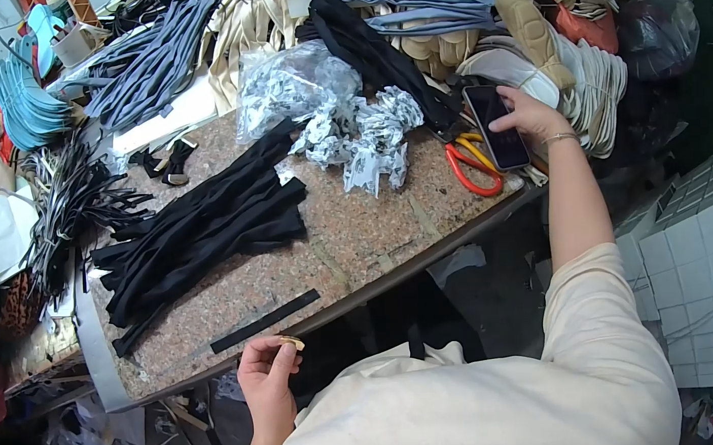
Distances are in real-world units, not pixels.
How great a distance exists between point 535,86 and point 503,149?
146 millimetres

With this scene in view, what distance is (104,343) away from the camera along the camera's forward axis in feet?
1.046

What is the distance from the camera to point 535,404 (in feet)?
0.553

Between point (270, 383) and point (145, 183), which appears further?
point (145, 183)

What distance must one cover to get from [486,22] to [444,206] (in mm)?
300

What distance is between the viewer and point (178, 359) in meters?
0.331

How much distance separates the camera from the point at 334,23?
0.440 meters

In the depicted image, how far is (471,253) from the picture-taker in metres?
1.116

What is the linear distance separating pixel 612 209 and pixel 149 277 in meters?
1.507

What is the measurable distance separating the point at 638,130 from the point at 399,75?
0.617m

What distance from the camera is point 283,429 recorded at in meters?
0.281

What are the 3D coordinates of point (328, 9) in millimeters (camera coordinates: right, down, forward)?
(-46, -357, 433)

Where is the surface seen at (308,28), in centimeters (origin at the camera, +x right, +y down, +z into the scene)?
(-7.9, -32.7, 44.7)

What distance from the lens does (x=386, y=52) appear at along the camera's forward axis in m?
0.440

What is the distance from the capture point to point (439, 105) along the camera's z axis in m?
0.432

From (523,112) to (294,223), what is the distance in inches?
14.10

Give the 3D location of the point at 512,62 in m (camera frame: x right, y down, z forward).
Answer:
(0.262, -0.269, 0.426)

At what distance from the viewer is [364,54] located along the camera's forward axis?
0.449 meters

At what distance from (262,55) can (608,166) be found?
832 millimetres

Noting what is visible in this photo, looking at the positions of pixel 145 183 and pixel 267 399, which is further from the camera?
pixel 145 183
